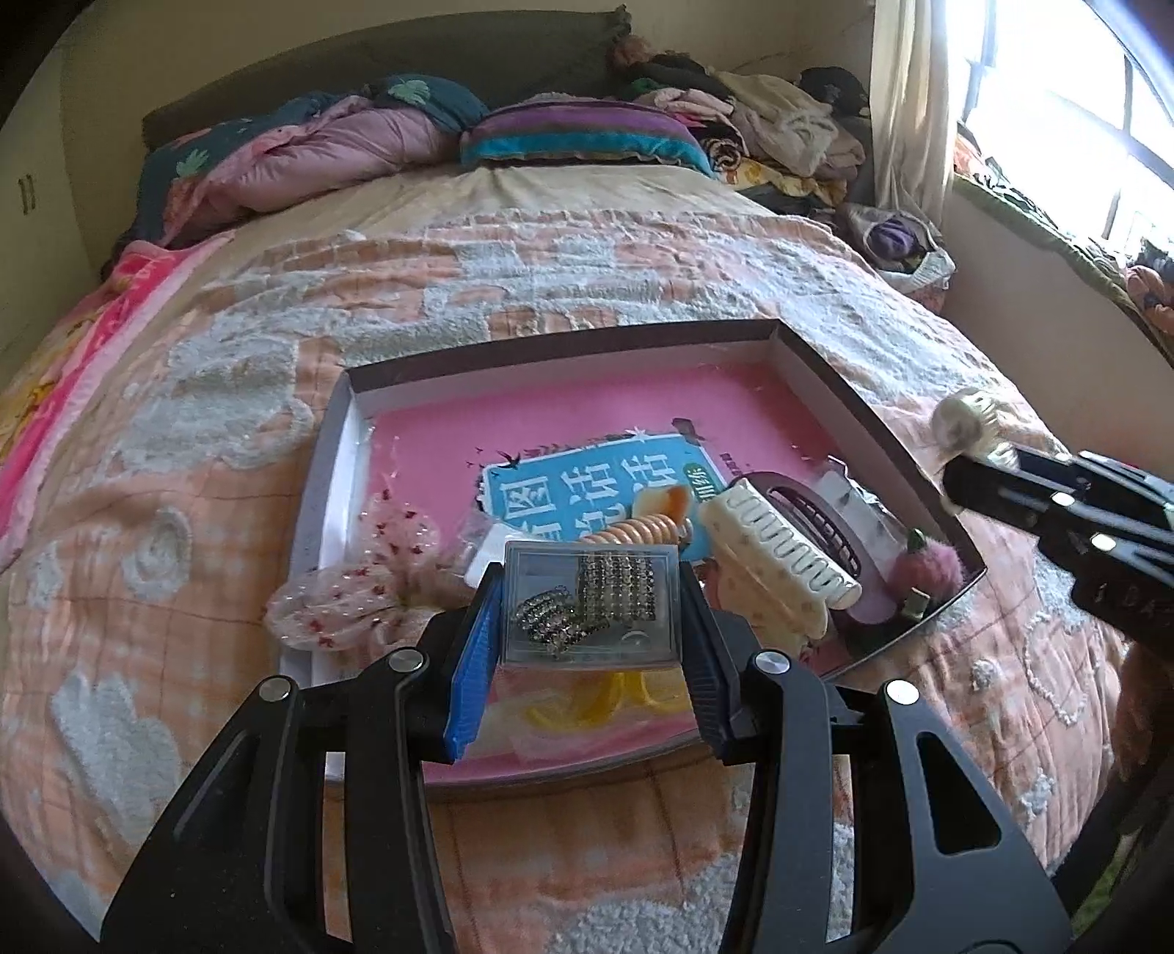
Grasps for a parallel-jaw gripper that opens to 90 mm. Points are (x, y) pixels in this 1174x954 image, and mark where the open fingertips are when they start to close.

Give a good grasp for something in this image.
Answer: [[556, 740], [574, 810]]

